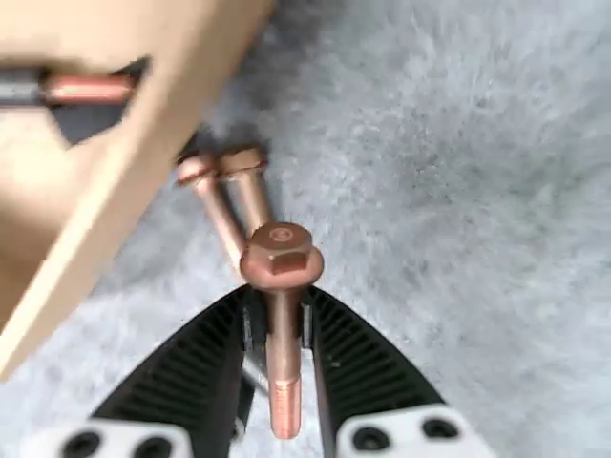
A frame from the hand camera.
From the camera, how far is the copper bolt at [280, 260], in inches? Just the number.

4.3

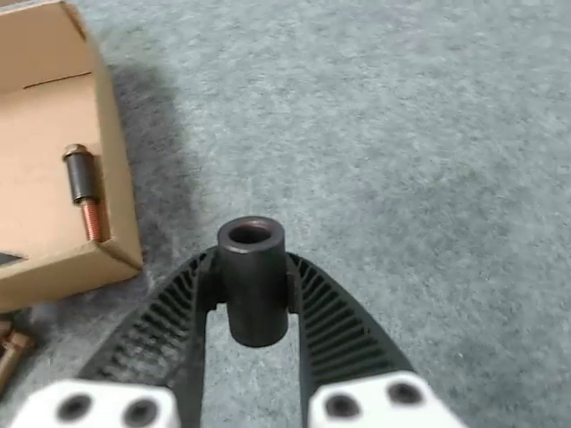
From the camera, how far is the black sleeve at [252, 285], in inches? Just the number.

4.8

